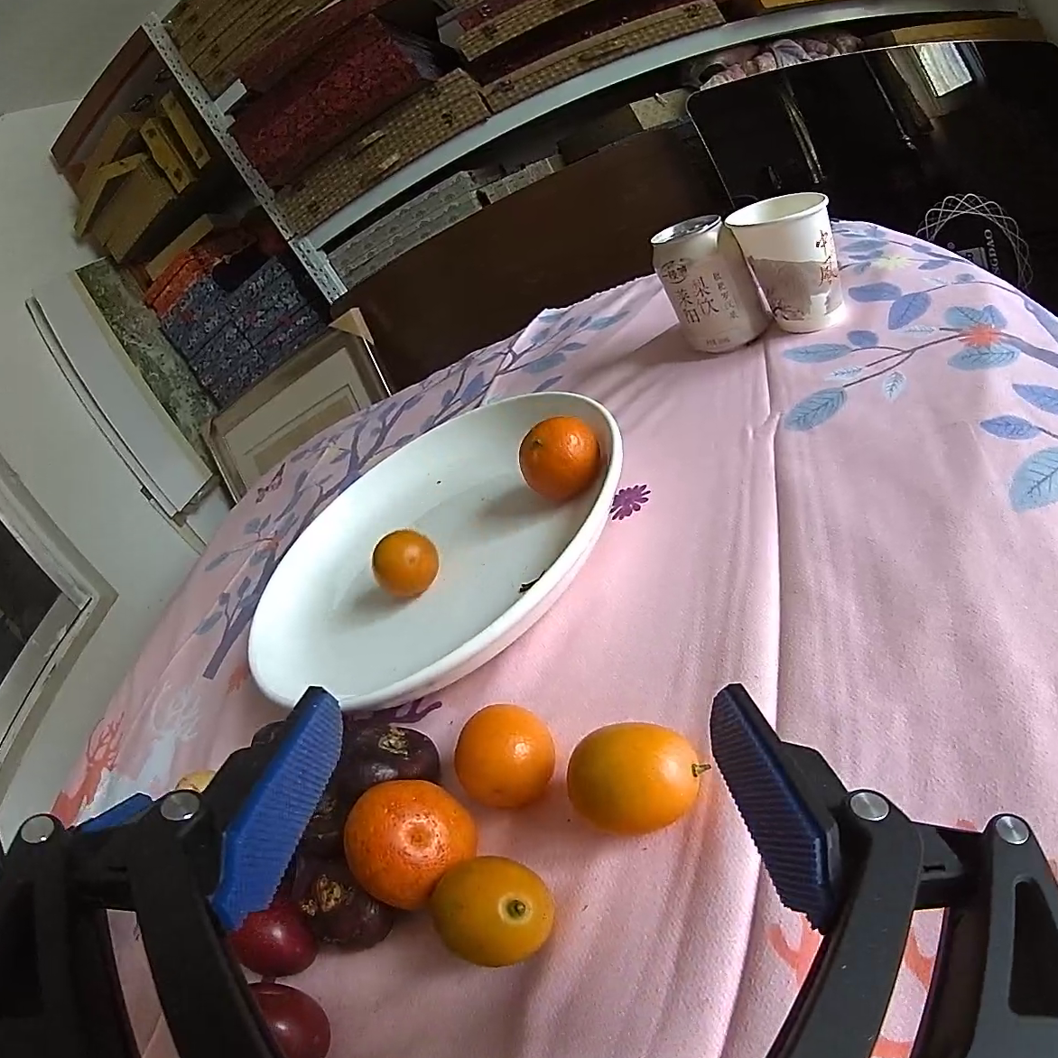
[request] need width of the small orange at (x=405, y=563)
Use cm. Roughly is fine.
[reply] 4 centimeters
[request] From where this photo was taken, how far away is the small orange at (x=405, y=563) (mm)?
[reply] 298 millimeters
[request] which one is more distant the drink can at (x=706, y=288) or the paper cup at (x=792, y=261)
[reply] The drink can
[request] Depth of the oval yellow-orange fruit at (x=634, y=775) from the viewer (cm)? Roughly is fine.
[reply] 15 centimeters
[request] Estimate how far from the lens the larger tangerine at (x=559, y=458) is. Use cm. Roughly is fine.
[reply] 29 centimeters
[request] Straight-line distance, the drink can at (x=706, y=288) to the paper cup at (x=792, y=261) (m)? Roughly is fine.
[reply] 0.06 meters
